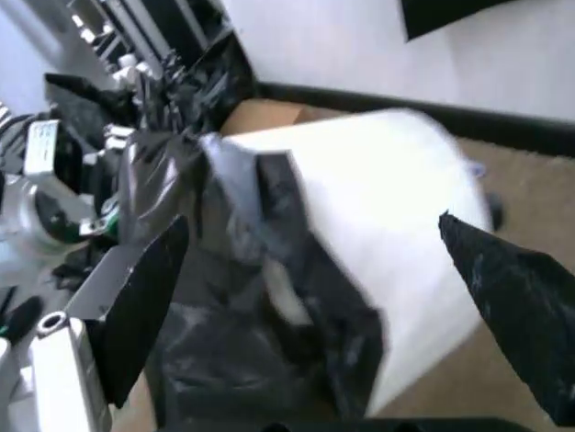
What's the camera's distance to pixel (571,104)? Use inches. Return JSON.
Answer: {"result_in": 16.9}
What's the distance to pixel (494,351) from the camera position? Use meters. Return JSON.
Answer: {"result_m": 0.404}
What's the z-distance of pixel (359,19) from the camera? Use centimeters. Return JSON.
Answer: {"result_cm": 58.3}
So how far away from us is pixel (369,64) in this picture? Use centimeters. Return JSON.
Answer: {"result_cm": 64.0}
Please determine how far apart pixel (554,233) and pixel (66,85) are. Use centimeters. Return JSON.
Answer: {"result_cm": 113.1}
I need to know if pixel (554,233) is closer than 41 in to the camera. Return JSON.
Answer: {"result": true}
